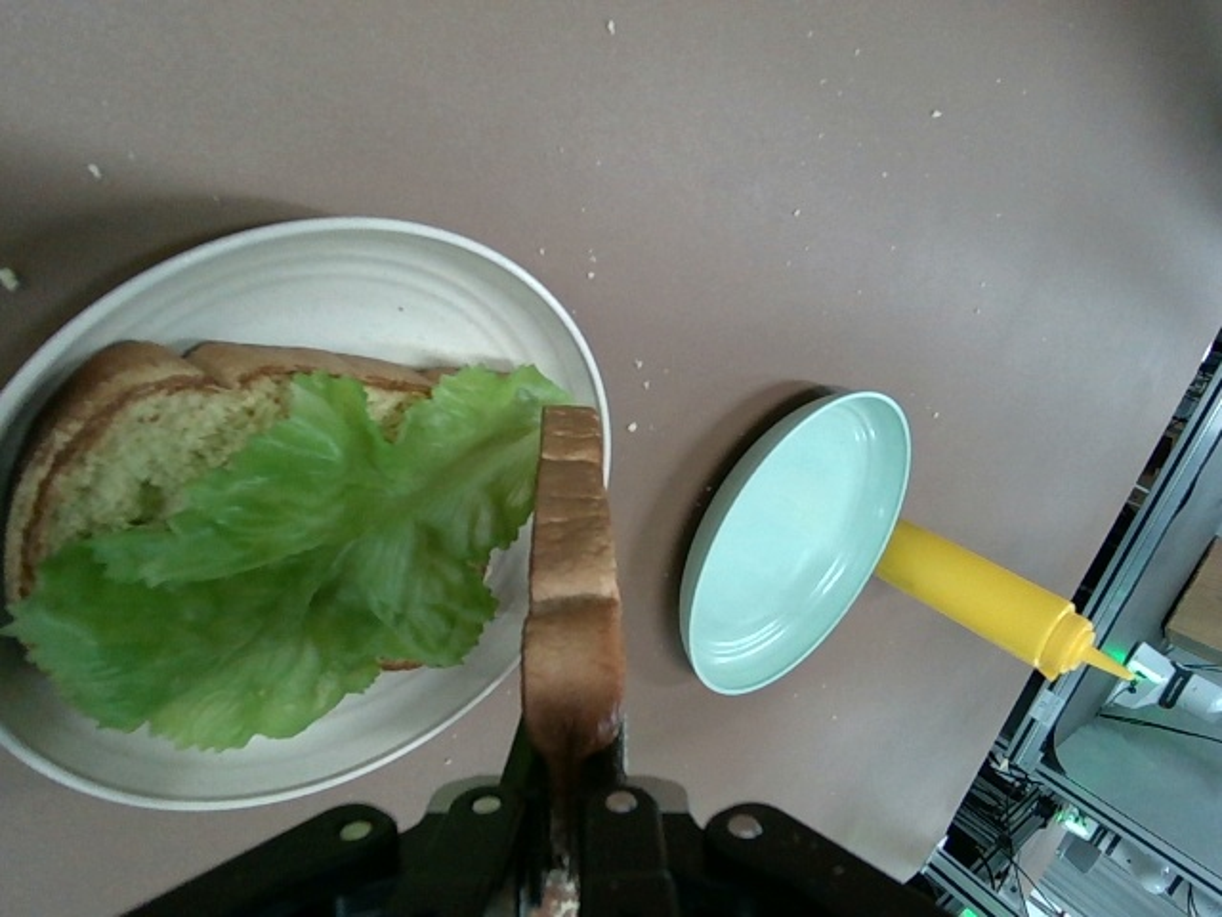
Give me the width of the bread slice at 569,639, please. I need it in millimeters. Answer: 18 millimeters.
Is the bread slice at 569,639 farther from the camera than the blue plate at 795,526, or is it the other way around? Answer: The blue plate.
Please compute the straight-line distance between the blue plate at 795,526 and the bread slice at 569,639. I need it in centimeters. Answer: 34.1 centimeters.
